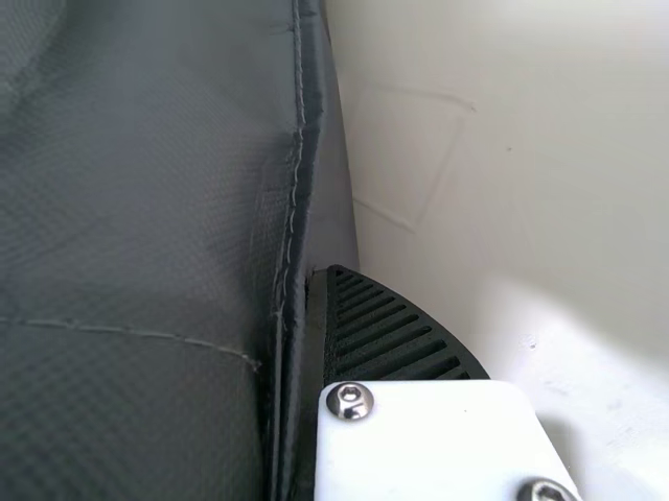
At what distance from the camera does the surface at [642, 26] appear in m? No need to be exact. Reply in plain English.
Judging by eye, the surface at [642, 26] is 0.11m from the camera.
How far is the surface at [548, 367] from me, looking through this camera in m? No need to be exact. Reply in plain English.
The picture puts the surface at [548, 367] at a depth of 0.12m.
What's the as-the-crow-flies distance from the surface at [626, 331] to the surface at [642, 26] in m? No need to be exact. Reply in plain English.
The direct distance between the surface at [626, 331] and the surface at [642, 26] works out to 0.08m.
